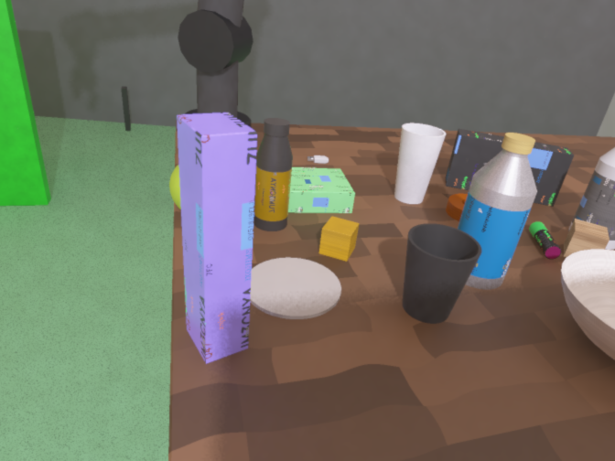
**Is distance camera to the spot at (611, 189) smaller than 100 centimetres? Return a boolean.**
True

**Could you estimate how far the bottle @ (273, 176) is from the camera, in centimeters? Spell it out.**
Fifty-three centimetres

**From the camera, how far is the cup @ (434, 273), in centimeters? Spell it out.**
Forty centimetres

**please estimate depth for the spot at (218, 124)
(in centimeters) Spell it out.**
Thirty centimetres

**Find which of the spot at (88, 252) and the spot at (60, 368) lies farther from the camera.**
The spot at (88, 252)

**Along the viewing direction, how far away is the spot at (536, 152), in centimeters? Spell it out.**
Seventy centimetres

